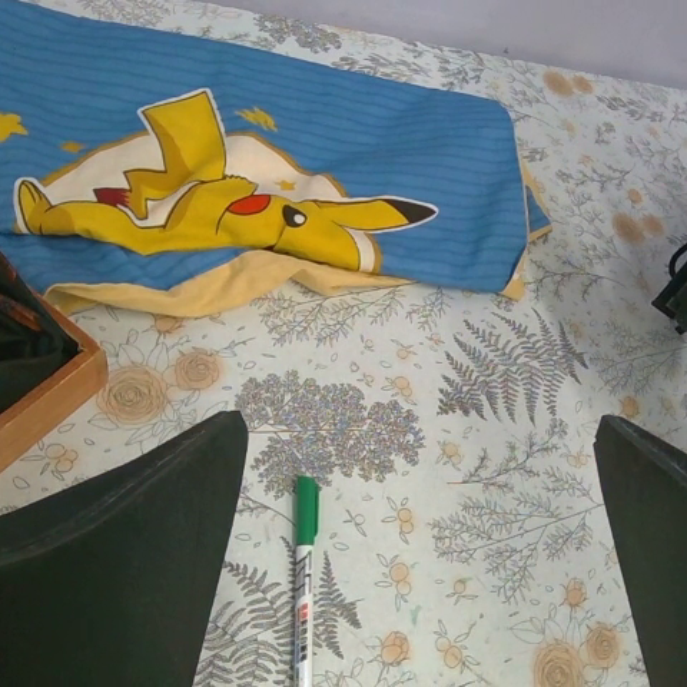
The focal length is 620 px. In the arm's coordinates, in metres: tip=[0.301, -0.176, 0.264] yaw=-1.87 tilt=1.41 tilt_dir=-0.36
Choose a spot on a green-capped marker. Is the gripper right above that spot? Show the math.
Green-capped marker: pixel (305, 574)
Spot straight below the gripper: (253, 585)
Error right in the picture ≈ 0.028 m
Error up in the picture ≈ 0.008 m
Picture right, in the arm's axes = (cos(yaw), sin(yaw)) = (cos(-1.87), sin(-1.87)) = (-0.295, -0.956)
Picture up, in the arm's axes = (-sin(yaw), cos(yaw)) = (0.956, -0.295)
Move = error right * picture right + error up * picture up = 0.028 * (-0.295, -0.956) + 0.008 * (0.956, -0.295) = (-0.001, -0.029) m
Target = tip + move = (0.301, -0.176) + (-0.001, -0.029) = (0.300, -0.205) m
Length of the move = sqrt((-0.001)^2 + (-0.029)^2) = 0.029 m
Lined up (within 0.02 m)? 0.029 >= 0.02, so no
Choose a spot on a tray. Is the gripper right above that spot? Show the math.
Tray: pixel (37, 410)
Spot straight below the gripper: (253, 585)
Error right in the picture ≈ -0.126 m
Error up in the picture ≈ 0.070 m
Picture right, in the arm's axes = (cos(yaw), sin(yaw)) = (cos(-1.87), sin(-1.87)) = (-0.295, -0.956)
Picture up, in the arm's axes = (-sin(yaw), cos(yaw)) = (0.956, -0.295)
Move = error right * picture right + error up * picture up = -0.126 * (-0.295, -0.956) + 0.070 * (0.956, -0.295) = (0.104, 0.100) m
Target = tip + move = (0.301, -0.176) + (0.104, 0.100) = (0.405, -0.076) m
Length of the move = sqrt(0.104^2 + 0.100^2) = 0.144 m
Lined up (within 0.02 m)? 0.144 >= 0.02, so no
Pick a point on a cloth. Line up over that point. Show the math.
Cloth: pixel (252, 158)
Spot straight below the gripper: (253, 585)
Error right in the picture ≈ -0.050 m
Error up in the picture ≈ 0.300 m
Picture right, in the arm's axes = (cos(yaw), sin(yaw)) = (cos(-1.87), sin(-1.87)) = (-0.295, -0.956)
Picture up, in the arm's axes = (-sin(yaw), cos(yaw)) = (0.956, -0.295)
Move = error right * picture right + error up * picture up = -0.050 * (-0.295, -0.956) + 0.300 * (0.956, -0.295) = (0.302, -0.041) m
Target = tip + move = (0.301, -0.176) + (0.302, -0.041) = (0.603, -0.217) m
Length of the move = sqrt(0.302^2 + (-0.041)^2) = 0.305 m
Lined up before the move (within 0.02 m)? 0.305 >= 0.02, so no
